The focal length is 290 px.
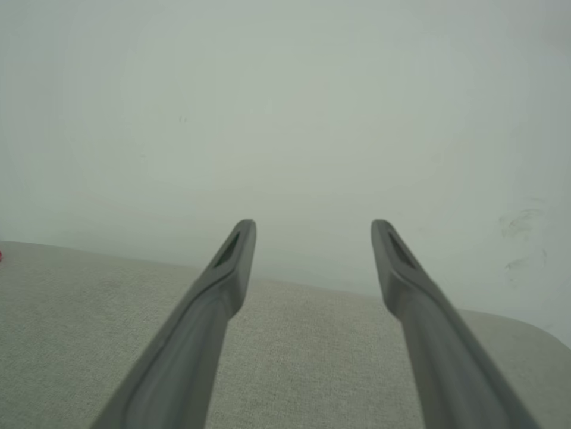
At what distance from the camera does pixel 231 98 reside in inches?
24.23

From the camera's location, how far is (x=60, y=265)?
0.51 metres

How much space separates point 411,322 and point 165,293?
43.1cm

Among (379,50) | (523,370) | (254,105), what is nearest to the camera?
(523,370)

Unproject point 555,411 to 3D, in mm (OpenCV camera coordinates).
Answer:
(291, 213, 276)

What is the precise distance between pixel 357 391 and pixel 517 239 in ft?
1.68

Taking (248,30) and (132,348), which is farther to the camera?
(248,30)

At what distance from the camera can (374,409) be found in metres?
0.27

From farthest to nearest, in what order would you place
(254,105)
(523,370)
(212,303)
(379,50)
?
(254,105)
(379,50)
(523,370)
(212,303)

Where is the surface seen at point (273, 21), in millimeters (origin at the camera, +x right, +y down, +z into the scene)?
(-24, -375, 559)

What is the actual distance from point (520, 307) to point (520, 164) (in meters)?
0.32

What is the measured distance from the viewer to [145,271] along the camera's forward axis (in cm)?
51.0

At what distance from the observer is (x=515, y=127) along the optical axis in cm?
51.5

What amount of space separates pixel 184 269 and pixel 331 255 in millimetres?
310

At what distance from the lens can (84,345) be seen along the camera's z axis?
0.33 meters

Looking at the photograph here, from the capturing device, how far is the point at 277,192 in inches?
25.50

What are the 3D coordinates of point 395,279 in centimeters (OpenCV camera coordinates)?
(3.1, 1.8, 8.0)

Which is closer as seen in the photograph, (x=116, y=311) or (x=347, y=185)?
(x=116, y=311)

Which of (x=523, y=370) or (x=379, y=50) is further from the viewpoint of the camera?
(x=379, y=50)

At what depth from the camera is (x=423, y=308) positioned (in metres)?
0.07

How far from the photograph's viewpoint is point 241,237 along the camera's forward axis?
100 millimetres

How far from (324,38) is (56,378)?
25.03 inches

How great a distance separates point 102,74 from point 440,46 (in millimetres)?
711
